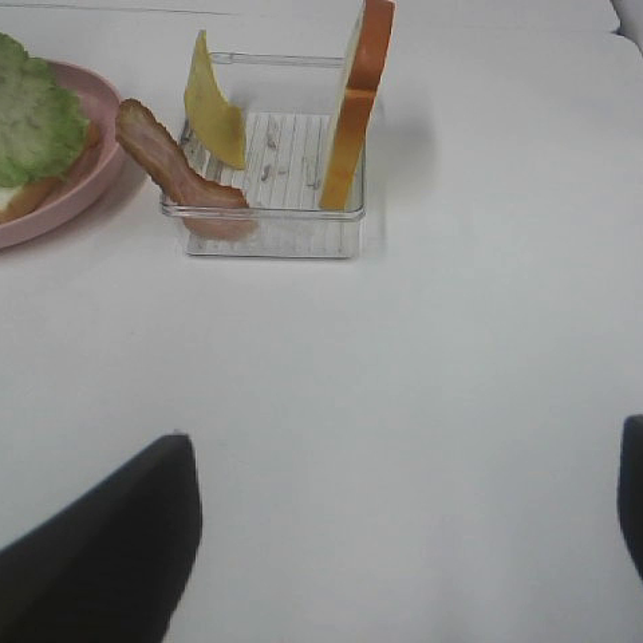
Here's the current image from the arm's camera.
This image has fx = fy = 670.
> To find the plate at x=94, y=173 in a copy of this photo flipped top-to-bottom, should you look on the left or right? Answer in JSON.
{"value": "left"}
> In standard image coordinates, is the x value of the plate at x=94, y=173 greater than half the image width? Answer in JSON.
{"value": "no"}
